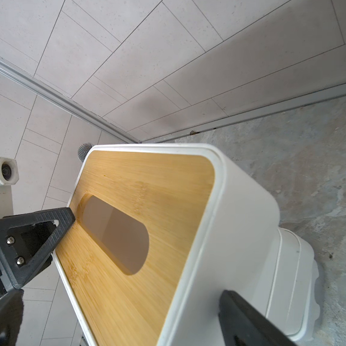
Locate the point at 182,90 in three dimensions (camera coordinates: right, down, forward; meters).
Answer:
(0.017, -0.198, 0.553)

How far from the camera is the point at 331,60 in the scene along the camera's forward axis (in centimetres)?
43.0

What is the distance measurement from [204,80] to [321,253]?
37.9 cm

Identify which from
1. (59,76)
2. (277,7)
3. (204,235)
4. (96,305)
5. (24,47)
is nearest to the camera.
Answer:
(204,235)

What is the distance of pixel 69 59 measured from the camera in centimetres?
50.0

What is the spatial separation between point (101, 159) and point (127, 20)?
0.332 meters

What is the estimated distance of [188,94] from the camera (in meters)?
0.566

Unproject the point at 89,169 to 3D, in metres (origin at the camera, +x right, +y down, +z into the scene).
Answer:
(-0.092, -0.003, 0.207)

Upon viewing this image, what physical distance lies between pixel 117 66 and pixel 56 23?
16.0 cm

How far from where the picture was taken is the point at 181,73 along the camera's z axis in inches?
19.85

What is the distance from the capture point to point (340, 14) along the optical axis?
14.34 inches

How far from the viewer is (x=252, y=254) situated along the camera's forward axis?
11.1cm

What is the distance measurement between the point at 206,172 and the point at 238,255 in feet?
0.128

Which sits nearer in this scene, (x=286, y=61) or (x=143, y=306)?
(x=143, y=306)

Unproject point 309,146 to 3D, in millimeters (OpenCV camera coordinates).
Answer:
(251, -45, 474)

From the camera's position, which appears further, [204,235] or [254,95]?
[254,95]

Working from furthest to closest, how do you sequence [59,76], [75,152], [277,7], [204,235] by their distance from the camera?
[75,152] → [59,76] → [277,7] → [204,235]

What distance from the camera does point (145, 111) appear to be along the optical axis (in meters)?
0.680

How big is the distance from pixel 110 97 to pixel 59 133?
9.26 inches

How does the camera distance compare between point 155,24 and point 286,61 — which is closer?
point 155,24

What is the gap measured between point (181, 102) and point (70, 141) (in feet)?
1.387

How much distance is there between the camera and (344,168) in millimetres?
430

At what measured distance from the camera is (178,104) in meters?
0.614
